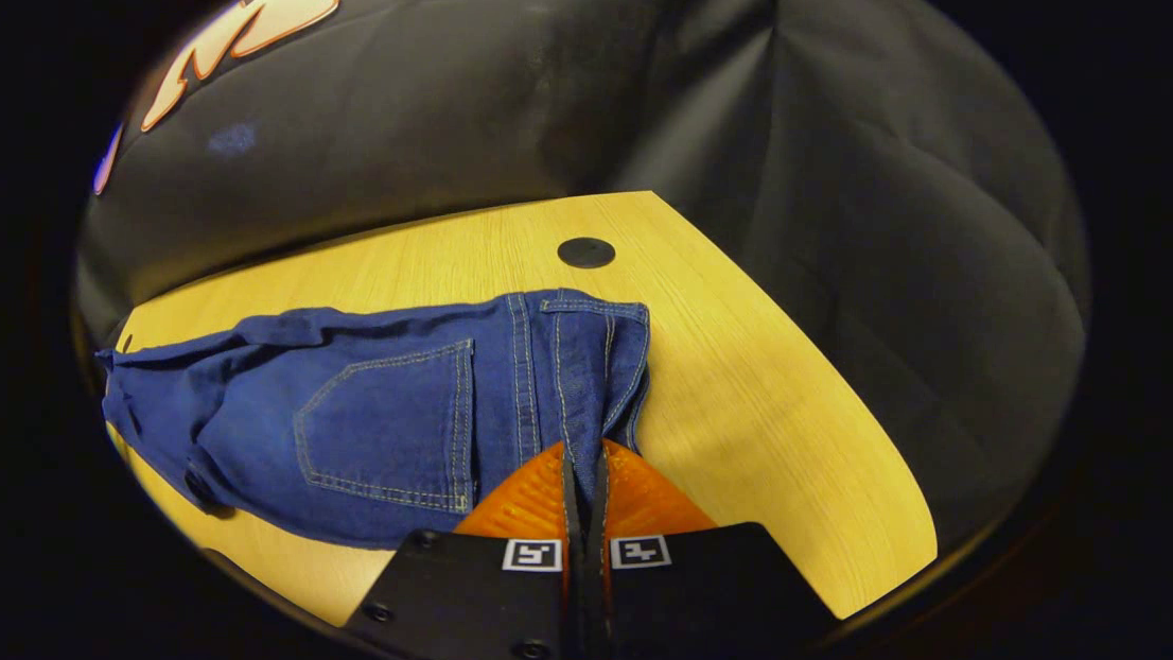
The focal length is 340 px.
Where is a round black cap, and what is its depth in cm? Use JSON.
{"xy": [585, 252], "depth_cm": 34.1}
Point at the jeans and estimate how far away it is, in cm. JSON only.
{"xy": [500, 386], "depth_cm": 18.4}
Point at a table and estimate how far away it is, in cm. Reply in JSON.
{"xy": [754, 354], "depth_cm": 23.5}
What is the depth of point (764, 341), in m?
0.245
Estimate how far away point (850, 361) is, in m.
0.474
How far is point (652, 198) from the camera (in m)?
0.440
